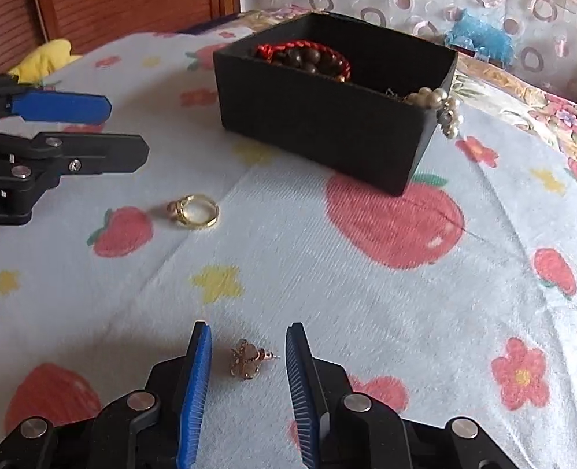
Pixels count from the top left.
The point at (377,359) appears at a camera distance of 0.132 m.
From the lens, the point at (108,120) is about 0.244 m away.
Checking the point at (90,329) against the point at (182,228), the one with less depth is the point at (90,329).
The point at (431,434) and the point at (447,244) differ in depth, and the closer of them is the point at (431,434).
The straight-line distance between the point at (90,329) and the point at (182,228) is 0.067 m.
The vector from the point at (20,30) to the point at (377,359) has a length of 1.006 m.
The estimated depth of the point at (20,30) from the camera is 0.591 m.
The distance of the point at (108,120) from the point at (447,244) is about 0.251 m.
